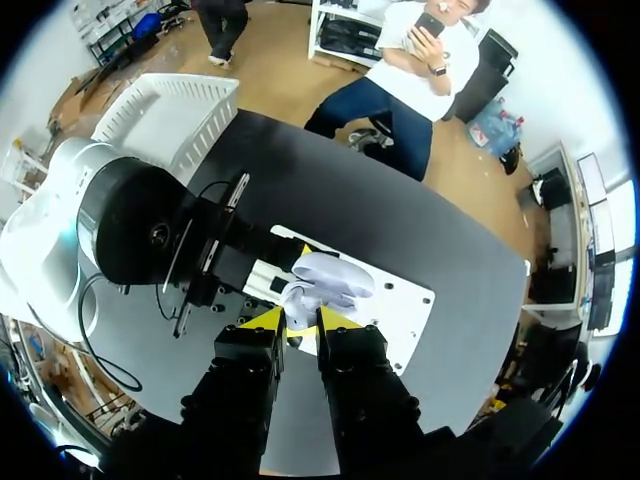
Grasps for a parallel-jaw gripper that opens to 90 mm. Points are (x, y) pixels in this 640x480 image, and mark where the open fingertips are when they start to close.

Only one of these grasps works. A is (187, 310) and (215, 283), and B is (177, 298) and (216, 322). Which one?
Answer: B

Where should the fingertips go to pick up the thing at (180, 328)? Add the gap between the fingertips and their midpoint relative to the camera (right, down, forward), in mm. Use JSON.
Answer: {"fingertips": [[178, 288], [214, 339]], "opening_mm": 54, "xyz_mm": [-96, 69, 153]}

